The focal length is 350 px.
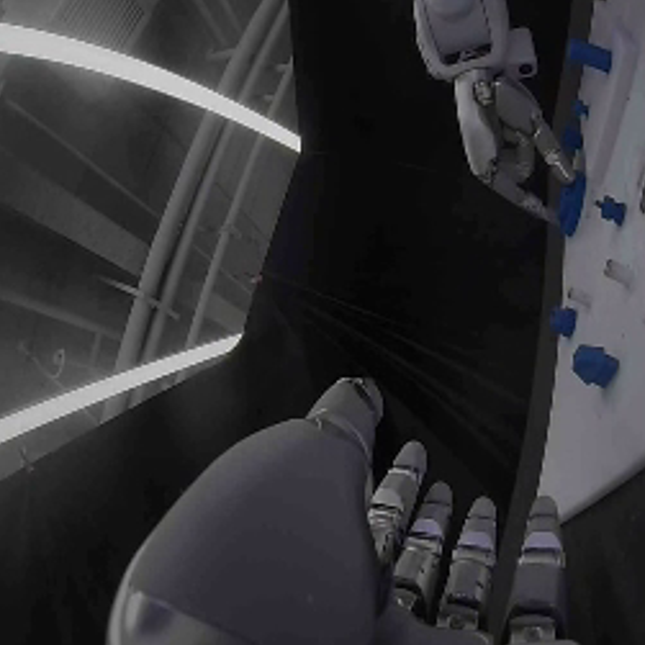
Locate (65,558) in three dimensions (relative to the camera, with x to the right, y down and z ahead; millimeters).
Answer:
(-551, 384, 555)

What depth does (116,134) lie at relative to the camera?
7.001ft

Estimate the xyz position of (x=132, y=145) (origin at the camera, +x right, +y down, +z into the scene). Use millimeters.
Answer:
(-1355, -1075, 2268)

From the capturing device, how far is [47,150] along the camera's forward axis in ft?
5.616

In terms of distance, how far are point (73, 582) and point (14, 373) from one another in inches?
79.91

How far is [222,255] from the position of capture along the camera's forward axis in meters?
2.697

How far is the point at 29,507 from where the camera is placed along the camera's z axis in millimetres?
643

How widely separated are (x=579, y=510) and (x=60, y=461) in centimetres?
111.6

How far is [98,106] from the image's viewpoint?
1964 mm

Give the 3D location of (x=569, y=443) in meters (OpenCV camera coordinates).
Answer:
(0.149, 0.053, 0.177)

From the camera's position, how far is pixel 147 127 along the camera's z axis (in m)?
2.354

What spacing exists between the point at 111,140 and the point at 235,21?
1.587 meters

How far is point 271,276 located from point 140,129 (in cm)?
162.7

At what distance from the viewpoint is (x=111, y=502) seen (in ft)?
2.344

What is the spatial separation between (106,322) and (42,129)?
114.3cm

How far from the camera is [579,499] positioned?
0.448ft

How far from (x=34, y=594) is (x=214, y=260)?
92.17 inches

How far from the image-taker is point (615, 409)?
0.421 feet
